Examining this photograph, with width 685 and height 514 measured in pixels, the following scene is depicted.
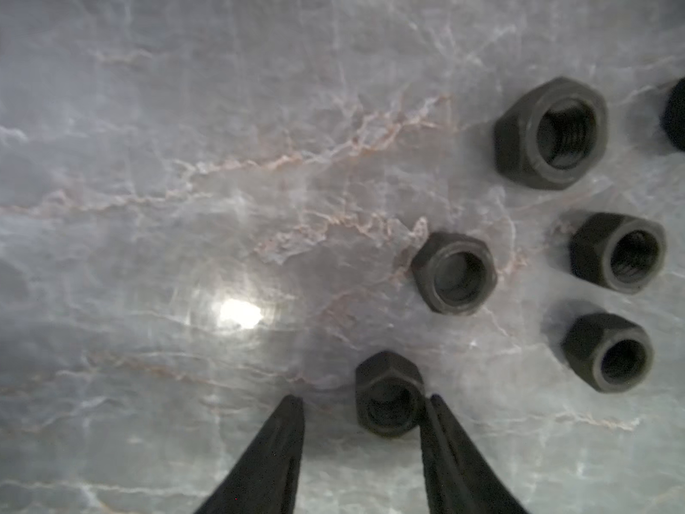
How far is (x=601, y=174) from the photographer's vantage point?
8.4 centimetres

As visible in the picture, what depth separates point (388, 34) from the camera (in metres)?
0.075

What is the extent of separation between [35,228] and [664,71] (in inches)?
7.24

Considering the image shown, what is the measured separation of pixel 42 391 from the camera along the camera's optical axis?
0.094 metres

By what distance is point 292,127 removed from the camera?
0.079 m

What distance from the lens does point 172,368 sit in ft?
0.305

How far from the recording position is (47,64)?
7.5 centimetres

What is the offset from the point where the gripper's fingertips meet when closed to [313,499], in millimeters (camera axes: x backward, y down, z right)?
(-9, 32, -16)

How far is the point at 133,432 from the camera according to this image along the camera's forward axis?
9.7cm

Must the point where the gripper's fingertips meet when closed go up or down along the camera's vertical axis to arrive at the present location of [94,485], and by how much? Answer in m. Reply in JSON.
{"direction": "down", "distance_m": 0.022}

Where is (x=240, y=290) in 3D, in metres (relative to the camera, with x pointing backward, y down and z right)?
(-0.088, 0.009, -0.030)

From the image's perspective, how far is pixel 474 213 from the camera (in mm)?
85

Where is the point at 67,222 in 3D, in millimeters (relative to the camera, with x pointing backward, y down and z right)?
(-83, -9, -75)

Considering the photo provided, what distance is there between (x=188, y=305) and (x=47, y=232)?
0.133ft

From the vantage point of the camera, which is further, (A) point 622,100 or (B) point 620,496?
(B) point 620,496

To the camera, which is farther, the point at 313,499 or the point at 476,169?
the point at 313,499

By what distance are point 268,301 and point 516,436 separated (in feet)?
0.326

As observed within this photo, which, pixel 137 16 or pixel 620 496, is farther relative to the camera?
pixel 620 496

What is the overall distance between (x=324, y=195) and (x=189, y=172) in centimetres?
3.7

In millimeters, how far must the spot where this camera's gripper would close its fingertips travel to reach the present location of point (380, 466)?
23

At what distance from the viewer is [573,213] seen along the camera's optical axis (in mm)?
86

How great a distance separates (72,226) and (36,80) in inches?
1.35

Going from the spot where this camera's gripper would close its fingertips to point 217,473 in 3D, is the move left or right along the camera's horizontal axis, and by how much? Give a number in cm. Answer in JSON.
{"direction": "left", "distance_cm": 4.8}

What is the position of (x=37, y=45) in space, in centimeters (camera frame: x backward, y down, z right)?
(-7.4, -4.9, -7.5)

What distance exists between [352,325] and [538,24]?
0.315ft
